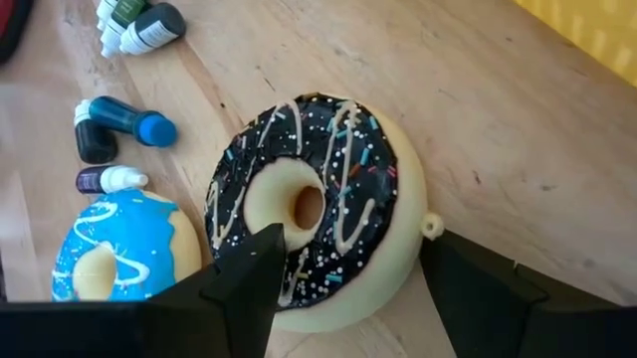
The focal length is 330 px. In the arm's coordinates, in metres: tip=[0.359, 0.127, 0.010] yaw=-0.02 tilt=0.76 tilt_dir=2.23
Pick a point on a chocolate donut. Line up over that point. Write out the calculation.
Chocolate donut: pixel (311, 207)
Going straight down, the gripper lands at: (352, 237)
Error right in the picture ~ -0.016 m
Error up in the picture ~ 0.011 m
Picture right, in the arm's axes = (cos(yaw), sin(yaw)) = (cos(-0.02), sin(-0.02)) = (1.000, -0.020)
Picture up, in the arm's axes = (-sin(yaw), cos(yaw)) = (0.020, 1.000)
Move = error right * picture right + error up * picture up = -0.016 * (1.000, -0.020) + 0.011 * (0.020, 1.000) = (-0.016, 0.011) m
Goal = tip + move = (0.359, 0.127) + (-0.016, 0.011) = (0.343, 0.138) m
Distance to move = sqrt((-0.016)**2 + 0.011**2) = 0.019 m
Lined up to begin with (within 0.02 m)? 0.019 < 0.02, so yes
